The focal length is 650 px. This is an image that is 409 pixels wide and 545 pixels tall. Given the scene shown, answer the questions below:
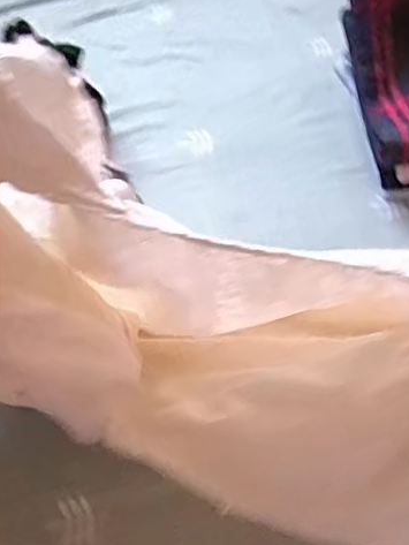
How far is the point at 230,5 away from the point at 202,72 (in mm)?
199

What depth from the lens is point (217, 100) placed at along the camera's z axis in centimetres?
87.9

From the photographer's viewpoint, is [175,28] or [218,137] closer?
[218,137]

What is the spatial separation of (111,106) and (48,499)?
20.00 inches

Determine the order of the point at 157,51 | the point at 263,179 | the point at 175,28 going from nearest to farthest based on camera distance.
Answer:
the point at 263,179 → the point at 157,51 → the point at 175,28

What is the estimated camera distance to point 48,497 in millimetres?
526

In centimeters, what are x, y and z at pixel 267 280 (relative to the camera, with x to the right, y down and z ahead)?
(3.9, 0.6, 41.1)

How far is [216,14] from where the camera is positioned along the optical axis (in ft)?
3.430

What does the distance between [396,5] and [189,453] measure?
2.098ft

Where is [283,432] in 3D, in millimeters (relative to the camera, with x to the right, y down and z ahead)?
(51, 103, 406)

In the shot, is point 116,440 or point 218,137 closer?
point 116,440

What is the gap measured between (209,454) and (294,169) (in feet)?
1.550

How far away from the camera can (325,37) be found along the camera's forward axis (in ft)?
3.164

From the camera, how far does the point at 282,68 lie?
91.7cm

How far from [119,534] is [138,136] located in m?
0.493

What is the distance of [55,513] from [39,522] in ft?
0.049

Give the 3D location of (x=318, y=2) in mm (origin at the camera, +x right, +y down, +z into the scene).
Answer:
(169, -389, 1048)

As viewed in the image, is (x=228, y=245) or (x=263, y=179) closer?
(x=228, y=245)

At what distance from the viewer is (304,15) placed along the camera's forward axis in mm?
1027

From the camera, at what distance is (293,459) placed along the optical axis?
39.8 cm

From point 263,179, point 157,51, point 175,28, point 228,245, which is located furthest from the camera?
point 175,28

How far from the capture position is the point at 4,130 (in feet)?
1.085

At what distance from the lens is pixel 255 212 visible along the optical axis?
75.5 cm
